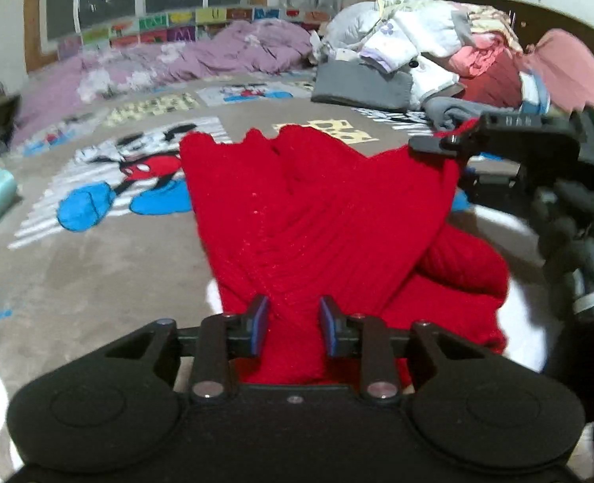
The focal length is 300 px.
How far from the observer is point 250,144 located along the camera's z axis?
341 mm

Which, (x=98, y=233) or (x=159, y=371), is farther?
(x=98, y=233)

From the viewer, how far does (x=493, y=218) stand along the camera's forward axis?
271mm

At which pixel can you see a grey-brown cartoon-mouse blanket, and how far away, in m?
[97,265], 0.195 m

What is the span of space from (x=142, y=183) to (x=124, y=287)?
0.565 feet

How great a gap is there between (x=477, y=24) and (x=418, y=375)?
101.8 cm

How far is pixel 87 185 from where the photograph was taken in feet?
1.02

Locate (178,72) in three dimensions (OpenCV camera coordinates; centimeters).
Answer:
(-55.4, -78.6, 113.2)

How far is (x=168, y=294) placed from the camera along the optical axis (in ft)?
0.59

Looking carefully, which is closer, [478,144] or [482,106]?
[478,144]

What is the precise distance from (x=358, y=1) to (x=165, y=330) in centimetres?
186.9

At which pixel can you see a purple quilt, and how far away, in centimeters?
(215, 55), 122.4 centimeters

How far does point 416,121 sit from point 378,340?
61.7 cm

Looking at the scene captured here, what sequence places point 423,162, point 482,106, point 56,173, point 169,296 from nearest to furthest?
point 169,296
point 423,162
point 56,173
point 482,106

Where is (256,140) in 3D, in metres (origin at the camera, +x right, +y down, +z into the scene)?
(-0.050, -0.125, 0.347)

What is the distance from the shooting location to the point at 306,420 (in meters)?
0.05

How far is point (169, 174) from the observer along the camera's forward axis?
1.072ft

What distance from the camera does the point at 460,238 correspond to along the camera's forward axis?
0.18 metres

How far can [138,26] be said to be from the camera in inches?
44.94

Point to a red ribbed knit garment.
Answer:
(314,217)
